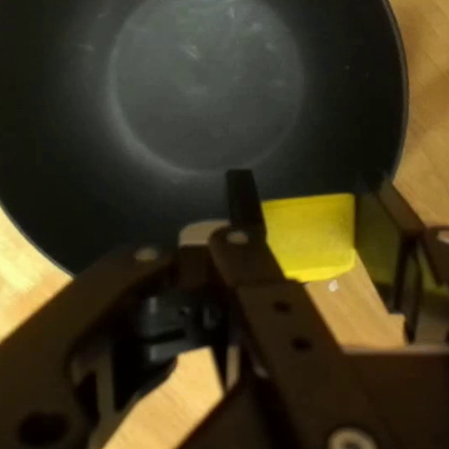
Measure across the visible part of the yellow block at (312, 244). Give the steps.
Physical size ≈ 2.3 cm
Opposite edges: (307, 197), (316, 281)
Size in the image = sqrt((316 - 307)^2 + (281 - 197)^2) = 84 px
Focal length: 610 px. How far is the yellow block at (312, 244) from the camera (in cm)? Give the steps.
Distance = focal length * physical size / size in the image = 610 * 2.3 / 84 = 16.7 cm
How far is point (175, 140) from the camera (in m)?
0.289
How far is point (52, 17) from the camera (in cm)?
25.4
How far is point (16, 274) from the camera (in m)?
0.345
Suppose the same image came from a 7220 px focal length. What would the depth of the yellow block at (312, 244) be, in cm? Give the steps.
Distance = focal length * physical size / size in the image = 7220 * 2.3 / 84 = 197.7 cm
